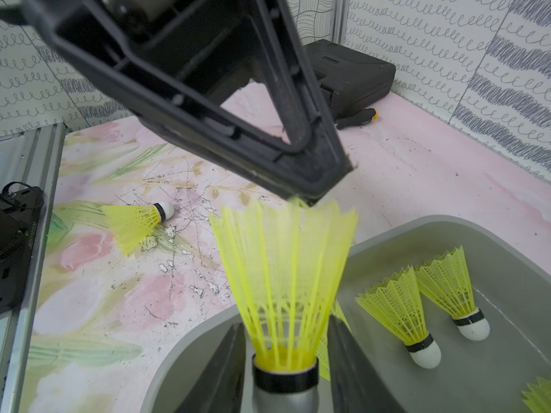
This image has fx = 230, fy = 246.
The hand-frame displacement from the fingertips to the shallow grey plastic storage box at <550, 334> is 24.5 centimetres right, 11.0 centimetres down and 7.9 centimetres forward.
